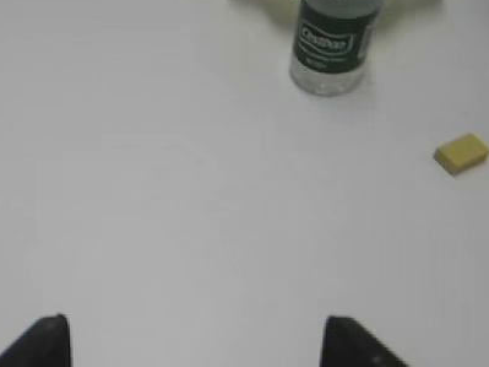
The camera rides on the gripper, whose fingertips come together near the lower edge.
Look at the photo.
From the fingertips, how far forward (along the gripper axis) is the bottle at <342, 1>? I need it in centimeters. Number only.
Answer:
33.5
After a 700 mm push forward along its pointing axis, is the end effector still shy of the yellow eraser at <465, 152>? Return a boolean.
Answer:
False
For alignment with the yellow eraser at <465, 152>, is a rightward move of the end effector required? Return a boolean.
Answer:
True
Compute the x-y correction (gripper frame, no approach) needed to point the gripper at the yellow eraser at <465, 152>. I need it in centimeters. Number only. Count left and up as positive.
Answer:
[-19.7, -5.2]
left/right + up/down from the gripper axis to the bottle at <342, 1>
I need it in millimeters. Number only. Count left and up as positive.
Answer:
[-107, 49]
